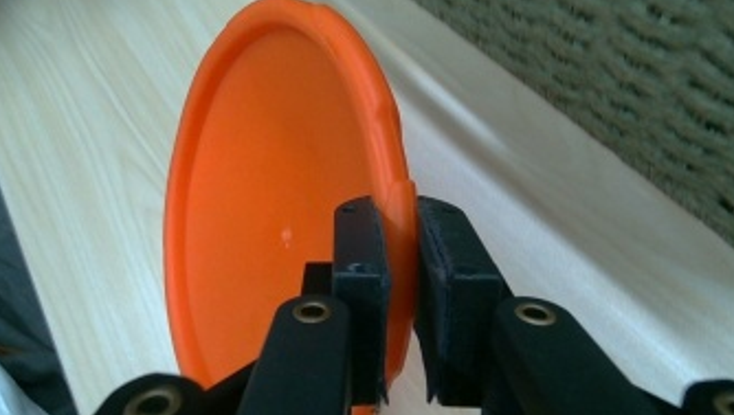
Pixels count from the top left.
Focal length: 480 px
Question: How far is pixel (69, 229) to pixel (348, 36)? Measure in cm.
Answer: Looks like 21.0 cm.

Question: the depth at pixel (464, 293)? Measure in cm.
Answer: Estimated at 7.5 cm.

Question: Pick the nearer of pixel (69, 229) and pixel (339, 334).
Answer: Going with pixel (339, 334).

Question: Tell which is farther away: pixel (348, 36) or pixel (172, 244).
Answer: Pixel (172, 244) is further.

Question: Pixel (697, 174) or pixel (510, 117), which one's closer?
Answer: Looks like pixel (697, 174).

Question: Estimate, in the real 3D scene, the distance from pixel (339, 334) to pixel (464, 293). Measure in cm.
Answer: Approximately 2.1 cm.

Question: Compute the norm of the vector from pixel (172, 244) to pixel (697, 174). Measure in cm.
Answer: I'd say 20.5 cm.

